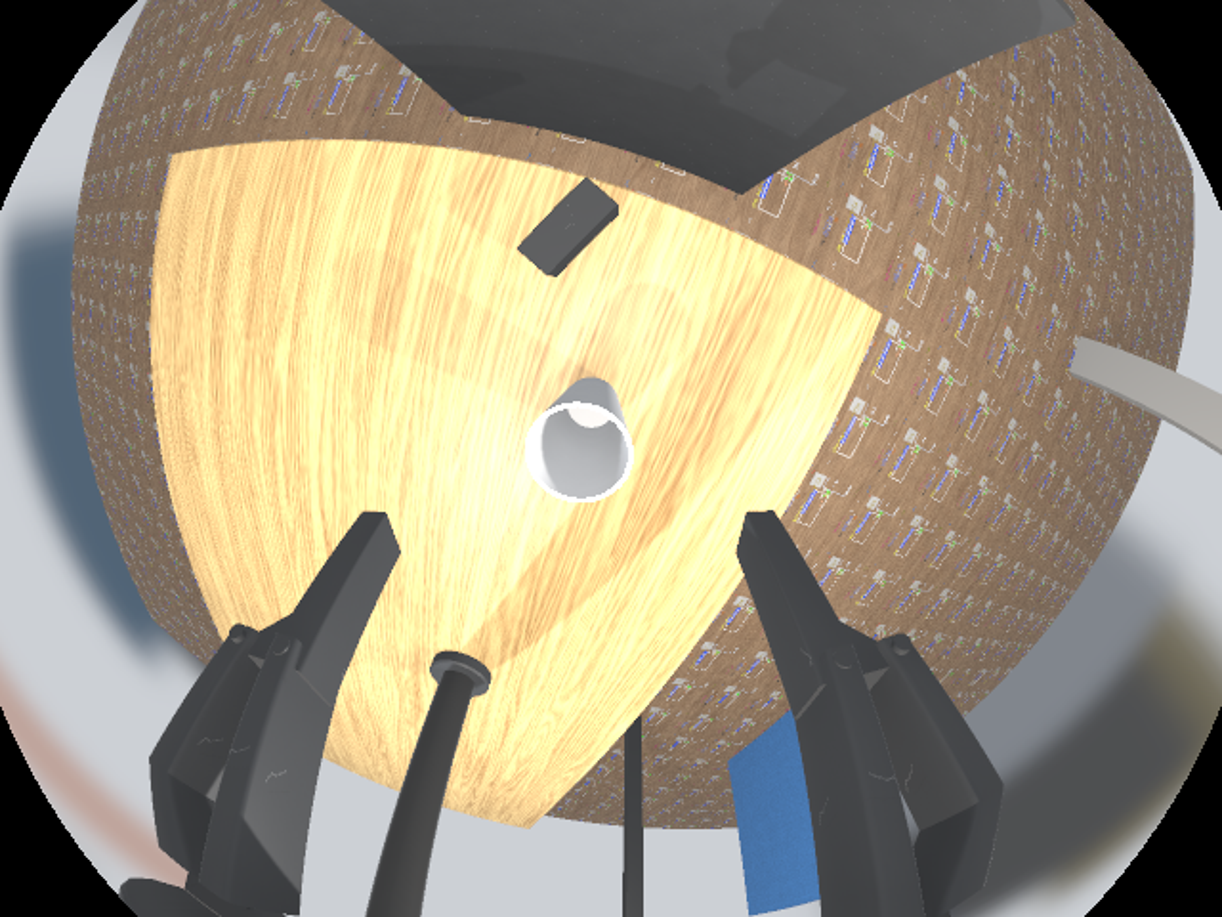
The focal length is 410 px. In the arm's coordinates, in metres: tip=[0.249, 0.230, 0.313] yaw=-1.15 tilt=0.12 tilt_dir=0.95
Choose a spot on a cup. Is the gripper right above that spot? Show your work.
Cup: pixel (581, 444)
Going straight down, the gripper lands at: (603, 361)
Error right in the picture: about -0.015 m
Error up in the picture: about -0.059 m
Picture right, in the arm's axes = (cos(yaw), sin(yaw)) = (cos(-1.15), sin(-1.15)) = (0.408, -0.913)
Picture up, in the arm's axes = (-sin(yaw), cos(yaw)) = (0.913, 0.408)
Move = error right * picture right + error up * picture up = -0.015 * (0.408, -0.913) + (-0.059) * (0.913, 0.408) = (-0.060, -0.010) m
Goal = tip + move = (0.249, 0.230) + (-0.060, -0.010) = (0.189, 0.220) m
Length of the move = sqrt((-0.060)^2 + (-0.010)^2) = 0.061 m
Lined up (within 0.02 m)? 0.061 >= 0.02, so no
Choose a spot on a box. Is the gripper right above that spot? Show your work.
Box: pixel (569, 228)
Going straight down, the gripper lands at: (603, 361)
Error right in the picture: about -0.020 m
Error up in the picture: about 0.104 m
Picture right, in the arm's axes = (cos(yaw), sin(yaw)) = (cos(-1.15), sin(-1.15)) = (0.408, -0.913)
Picture up, in the arm's axes = (-sin(yaw), cos(yaw)) = (0.913, 0.408)
Move = error right * picture right + error up * picture up = -0.020 * (0.408, -0.913) + 0.104 * (0.913, 0.408) = (0.087, 0.061) m
Goal = tip + move = (0.249, 0.230) + (0.087, 0.061) = (0.336, 0.291) m
Length of the move = sqrt(0.087^2 + 0.061^2) = 0.106 m
Lined up (within 0.02 m)? 0.106 >= 0.02, so no
